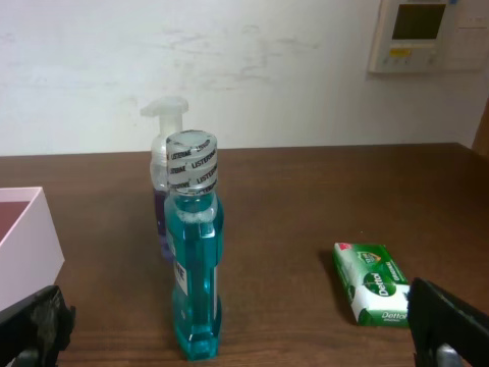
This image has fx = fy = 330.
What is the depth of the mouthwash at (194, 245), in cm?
21.4
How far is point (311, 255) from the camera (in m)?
0.372
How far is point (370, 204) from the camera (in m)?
0.471
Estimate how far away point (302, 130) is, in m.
0.646
